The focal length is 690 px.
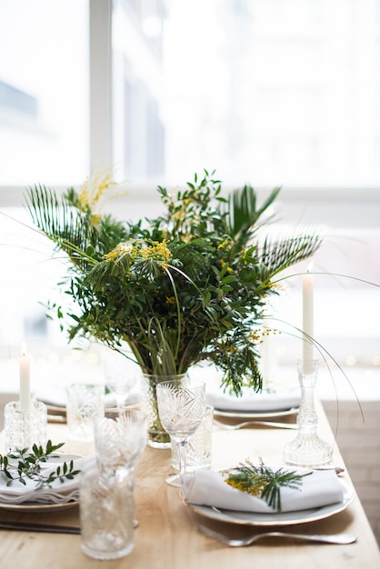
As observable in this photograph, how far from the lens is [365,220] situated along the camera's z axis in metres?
2.62

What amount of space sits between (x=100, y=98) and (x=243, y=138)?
1.87 ft

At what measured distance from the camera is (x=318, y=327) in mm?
2701

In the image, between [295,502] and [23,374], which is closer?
[295,502]

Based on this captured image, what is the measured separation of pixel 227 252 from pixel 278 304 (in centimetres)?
123

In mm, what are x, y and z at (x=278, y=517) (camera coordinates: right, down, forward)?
(140, 369, 1100)

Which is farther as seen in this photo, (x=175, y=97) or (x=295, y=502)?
(x=175, y=97)

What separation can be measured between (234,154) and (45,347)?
1054mm

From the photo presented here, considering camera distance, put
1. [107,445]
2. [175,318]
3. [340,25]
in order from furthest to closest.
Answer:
[340,25] → [175,318] → [107,445]

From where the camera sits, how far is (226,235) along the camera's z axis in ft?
5.16

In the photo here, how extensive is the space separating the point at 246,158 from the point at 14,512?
1.83 metres

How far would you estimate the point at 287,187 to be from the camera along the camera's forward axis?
2.63 metres

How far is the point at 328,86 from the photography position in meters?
2.65

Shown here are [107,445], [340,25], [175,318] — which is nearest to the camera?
[107,445]

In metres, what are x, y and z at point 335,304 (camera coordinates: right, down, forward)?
(0.56, 0.08, 2.70)

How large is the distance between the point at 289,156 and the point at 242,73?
367mm

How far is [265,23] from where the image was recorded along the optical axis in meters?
2.63

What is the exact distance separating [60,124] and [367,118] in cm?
119

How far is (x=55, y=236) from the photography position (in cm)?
148

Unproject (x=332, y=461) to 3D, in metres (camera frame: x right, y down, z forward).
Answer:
(0.29, 0.37, 1.44)

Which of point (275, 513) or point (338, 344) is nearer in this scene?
point (275, 513)

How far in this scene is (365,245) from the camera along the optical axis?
2631 mm

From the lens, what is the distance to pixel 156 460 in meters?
1.44
